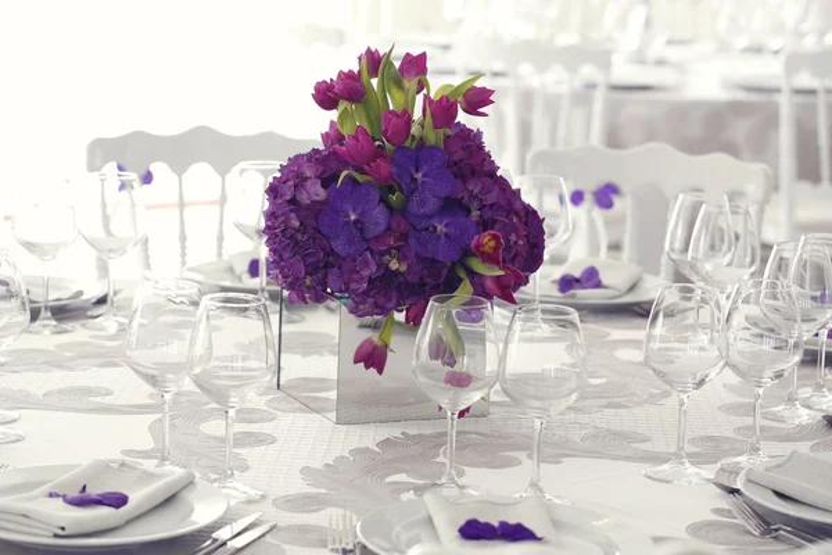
Query: Which of the two, the white plate near x=624, y=300 or the stemmed glassware near x=232, y=365, is further from the camera?
Result: white plate
Query: For this image, determine the depth of the fork near x=766, y=525. Report lengths in metres. Leave out the unit.
Result: 2.05
Query: Need the closer of the white chair near x=655, y=188 and the flower arrangement to the camera.
Result: flower arrangement
Query: From where this photo was taken, how far away is the spot at pixel x=92, y=193? Report lengths in metres. Leave out the unit.
Result: 2.76
Query: Report the depth value at the spot at pixel x=569, y=450. Report lengths in metres. Leave out the unit.
Result: 2.28
Query: From the stemmed glassware near x=232, y=365, how far is the flower arrangement near x=398, y=203? Report lengths in metres. Leave out the unit.
Result: 0.30
Query: What depth does the camera see the spot at pixel x=638, y=301 at? Report lengths in metres. Leave out the unit.
Result: 2.92
